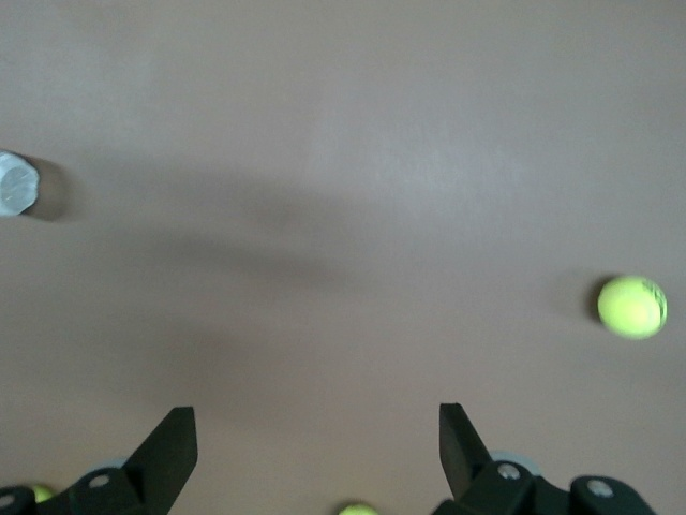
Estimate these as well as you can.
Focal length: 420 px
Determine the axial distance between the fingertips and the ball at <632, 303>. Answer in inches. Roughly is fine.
11
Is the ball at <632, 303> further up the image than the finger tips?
yes
